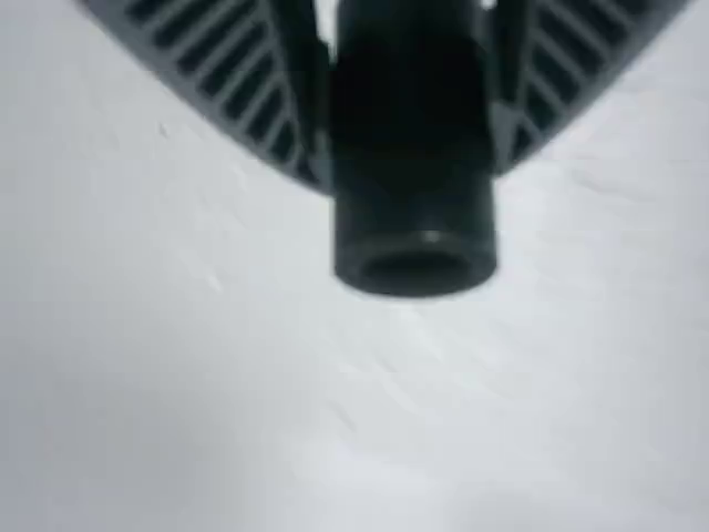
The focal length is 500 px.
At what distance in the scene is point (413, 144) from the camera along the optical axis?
7.4cm

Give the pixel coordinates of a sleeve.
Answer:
(413, 227)
